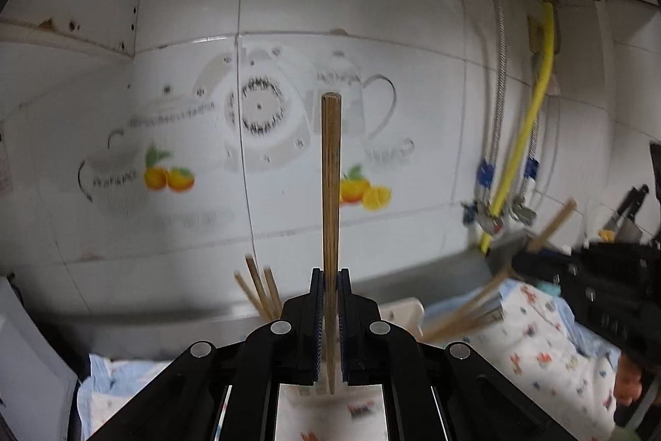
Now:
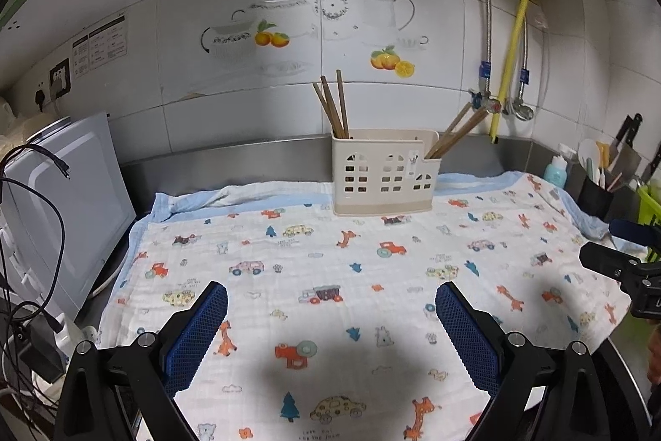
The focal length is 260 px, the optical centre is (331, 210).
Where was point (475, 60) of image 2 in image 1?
[472, 159]
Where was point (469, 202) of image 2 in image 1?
hidden
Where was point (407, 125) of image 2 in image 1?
[378, 268]
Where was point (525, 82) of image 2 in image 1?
[531, 175]
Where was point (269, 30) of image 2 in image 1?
[162, 165]
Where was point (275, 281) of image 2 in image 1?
out of view
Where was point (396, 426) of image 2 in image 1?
out of view
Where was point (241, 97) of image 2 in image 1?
[147, 262]
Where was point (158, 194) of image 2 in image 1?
[92, 356]
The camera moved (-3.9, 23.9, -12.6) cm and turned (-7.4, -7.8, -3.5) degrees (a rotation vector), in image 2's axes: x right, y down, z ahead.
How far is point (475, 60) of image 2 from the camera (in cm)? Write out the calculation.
In image 1: (472, 159)
Lens distortion: too large to triangulate
Depth ≈ 47.8 cm
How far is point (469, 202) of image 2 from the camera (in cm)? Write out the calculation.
In image 1: hidden, so can't triangulate
Depth ≈ 50.6 cm
